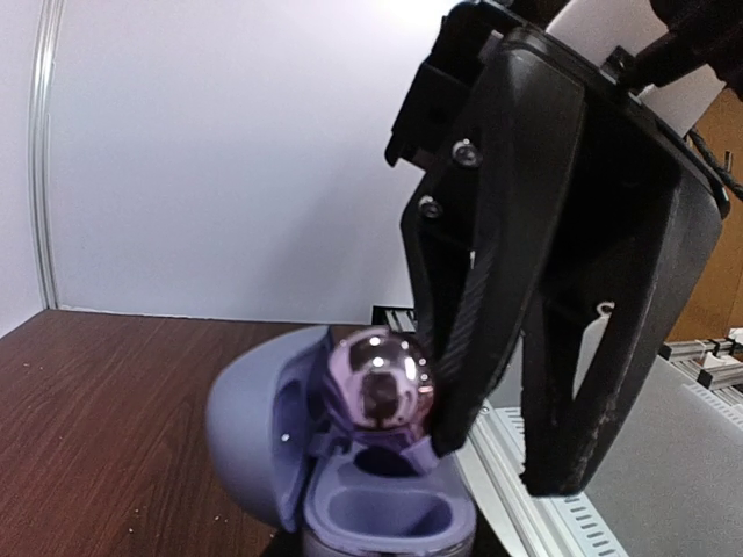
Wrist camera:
grip width for the lilac earbud at (x=380, y=380): 1.8 cm
